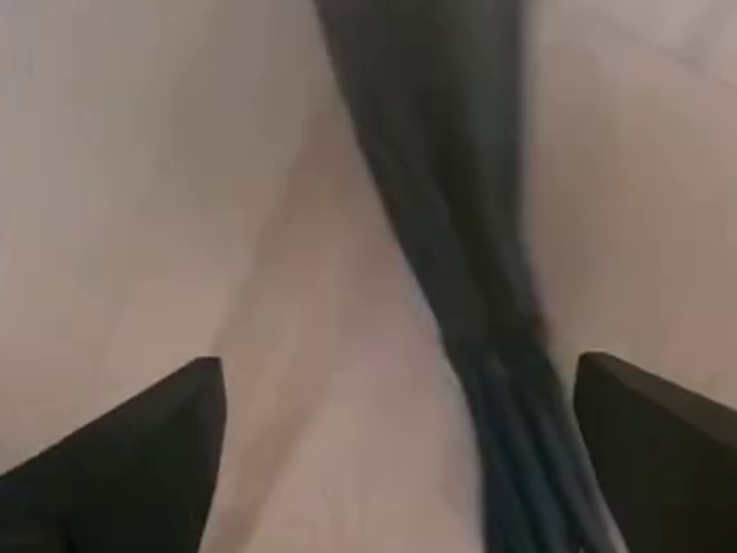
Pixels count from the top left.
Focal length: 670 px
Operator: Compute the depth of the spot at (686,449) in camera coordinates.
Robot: about 7.9 cm
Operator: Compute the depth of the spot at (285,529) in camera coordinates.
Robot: about 15.0 cm
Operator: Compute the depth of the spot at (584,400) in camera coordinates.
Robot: about 10.6 cm
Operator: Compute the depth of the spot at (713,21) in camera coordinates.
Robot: about 10.4 cm
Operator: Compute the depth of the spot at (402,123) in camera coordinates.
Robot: about 10.9 cm
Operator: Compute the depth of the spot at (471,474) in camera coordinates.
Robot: about 14.0 cm
